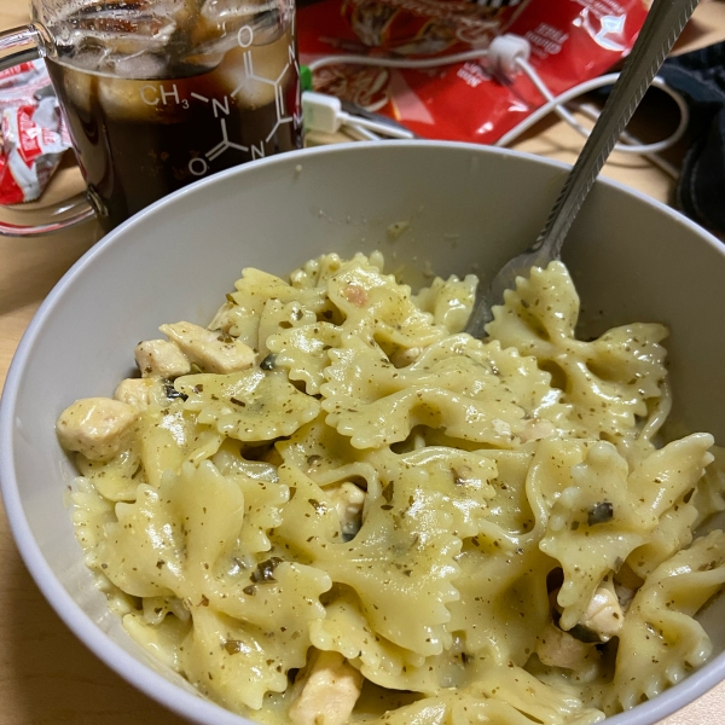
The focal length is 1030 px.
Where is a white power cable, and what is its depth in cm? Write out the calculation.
Position in the image: (508, 63)
Edges: (315, 59), (685, 125)
Apparent span = √((685 - 315)² + (125 - 59)²) = 376 px
True span ≈ 13.0 cm
Distance from the camera = focal length · true span / apparent span = 1030 · 13.0 / 376 = 35.6 cm
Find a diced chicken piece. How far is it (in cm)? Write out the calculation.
Position in the image: (209, 348)
Edges: (160, 328), (251, 365)
Apparent span = √((251 - 160)² + (365 - 328)²) = 98 px
True span ≈ 2.6 cm
Distance from the camera = focal length · true span / apparent span = 1030 · 2.6 / 98 = 27.3 cm
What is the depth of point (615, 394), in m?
0.271
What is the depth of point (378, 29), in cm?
37.4
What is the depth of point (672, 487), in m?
0.241
